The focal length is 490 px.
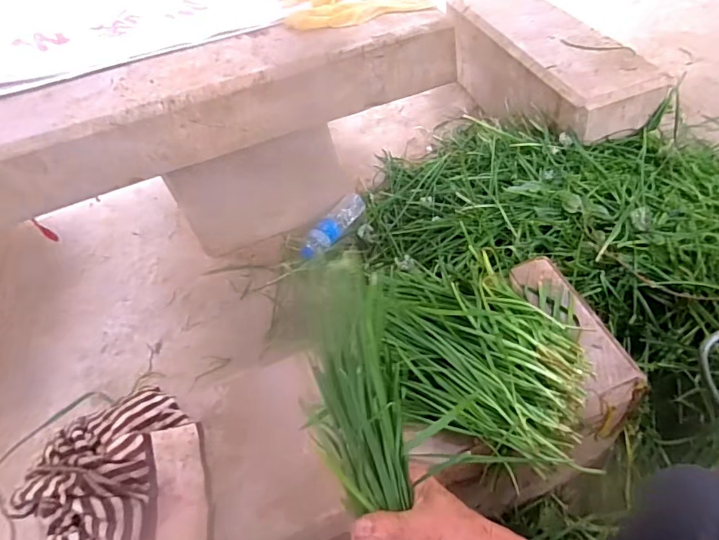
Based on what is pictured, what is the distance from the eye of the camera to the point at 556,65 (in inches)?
48.14

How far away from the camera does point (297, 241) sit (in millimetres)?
1339

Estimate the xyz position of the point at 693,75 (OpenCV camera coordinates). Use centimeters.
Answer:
(128.3, -74.6, 169.9)

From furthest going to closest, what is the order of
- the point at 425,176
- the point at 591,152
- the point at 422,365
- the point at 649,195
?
the point at 425,176 → the point at 591,152 → the point at 649,195 → the point at 422,365

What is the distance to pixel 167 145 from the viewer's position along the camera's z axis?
0.850 m

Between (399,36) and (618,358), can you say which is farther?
(399,36)

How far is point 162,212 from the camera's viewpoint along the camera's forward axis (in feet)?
5.190

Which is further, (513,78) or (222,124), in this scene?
(513,78)

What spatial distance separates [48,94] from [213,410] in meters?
0.626

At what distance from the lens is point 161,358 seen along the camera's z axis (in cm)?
120.0

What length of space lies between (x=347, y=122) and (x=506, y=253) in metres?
0.939

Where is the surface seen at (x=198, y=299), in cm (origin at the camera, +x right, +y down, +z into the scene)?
(-40.0, 6.9, 129.0)

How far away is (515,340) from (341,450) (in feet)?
0.966

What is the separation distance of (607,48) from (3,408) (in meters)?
1.736

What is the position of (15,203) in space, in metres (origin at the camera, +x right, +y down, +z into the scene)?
(-0.566, -0.116, 0.864)

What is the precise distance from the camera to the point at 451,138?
1.527 m

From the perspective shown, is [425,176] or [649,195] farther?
[425,176]

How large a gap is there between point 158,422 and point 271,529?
215 millimetres

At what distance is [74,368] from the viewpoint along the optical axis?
1.232 m

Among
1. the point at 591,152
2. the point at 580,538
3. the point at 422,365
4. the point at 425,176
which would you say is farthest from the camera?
the point at 425,176

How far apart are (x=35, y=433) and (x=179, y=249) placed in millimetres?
542

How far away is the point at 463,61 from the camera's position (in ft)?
5.554

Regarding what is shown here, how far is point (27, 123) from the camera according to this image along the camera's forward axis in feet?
2.685
